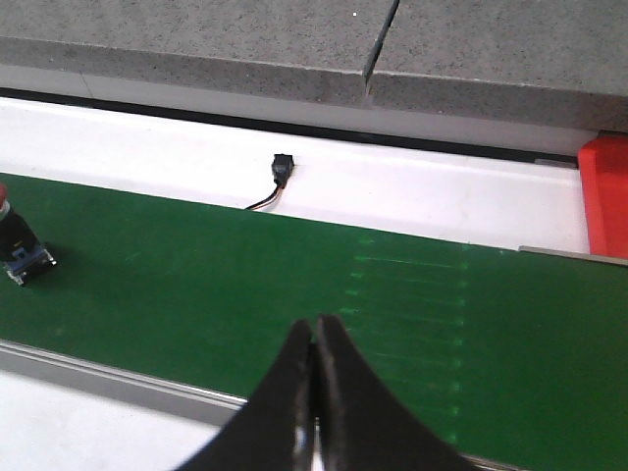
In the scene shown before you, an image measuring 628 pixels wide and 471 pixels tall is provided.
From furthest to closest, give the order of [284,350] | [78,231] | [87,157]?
[87,157] → [78,231] → [284,350]

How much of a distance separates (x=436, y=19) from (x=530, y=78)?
0.435 feet

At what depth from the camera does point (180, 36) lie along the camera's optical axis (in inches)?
21.01

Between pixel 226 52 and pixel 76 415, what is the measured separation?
14.22 inches

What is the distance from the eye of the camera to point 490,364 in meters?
0.296

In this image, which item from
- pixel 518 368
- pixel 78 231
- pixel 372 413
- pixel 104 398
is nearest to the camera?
pixel 372 413

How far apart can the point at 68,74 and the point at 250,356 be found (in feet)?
1.553

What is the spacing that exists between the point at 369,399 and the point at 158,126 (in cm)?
57.0

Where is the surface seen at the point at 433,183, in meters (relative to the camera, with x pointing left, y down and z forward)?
(-0.123, -0.041, 0.489)

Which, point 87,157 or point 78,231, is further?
point 87,157

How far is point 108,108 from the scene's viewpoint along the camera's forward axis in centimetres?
62.4

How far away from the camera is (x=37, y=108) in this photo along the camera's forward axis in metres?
0.640

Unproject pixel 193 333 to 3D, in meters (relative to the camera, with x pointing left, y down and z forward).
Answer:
(0.079, 0.073, 0.327)

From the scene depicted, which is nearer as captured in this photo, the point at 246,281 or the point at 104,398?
the point at 246,281

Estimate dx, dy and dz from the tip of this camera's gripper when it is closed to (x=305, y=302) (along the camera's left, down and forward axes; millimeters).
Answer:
(7, 22, 218)

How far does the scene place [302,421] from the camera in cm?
7.6

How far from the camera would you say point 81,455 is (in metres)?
0.349

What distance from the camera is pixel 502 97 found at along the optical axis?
440 millimetres

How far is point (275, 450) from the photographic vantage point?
0.214 ft

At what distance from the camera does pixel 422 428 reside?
0.071m

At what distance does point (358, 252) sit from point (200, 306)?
0.392 ft

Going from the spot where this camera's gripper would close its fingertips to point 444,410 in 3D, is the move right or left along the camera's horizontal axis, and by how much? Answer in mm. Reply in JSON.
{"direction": "right", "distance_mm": 74}

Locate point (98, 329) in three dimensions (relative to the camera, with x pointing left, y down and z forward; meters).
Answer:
(0.146, 0.072, 0.335)

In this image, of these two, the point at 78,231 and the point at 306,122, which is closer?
the point at 78,231

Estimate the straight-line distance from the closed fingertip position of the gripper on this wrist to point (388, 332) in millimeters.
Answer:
208

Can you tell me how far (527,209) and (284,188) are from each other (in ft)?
0.779

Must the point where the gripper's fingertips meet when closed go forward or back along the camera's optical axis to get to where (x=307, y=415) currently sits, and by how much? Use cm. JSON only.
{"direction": "back", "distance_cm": 3.3}
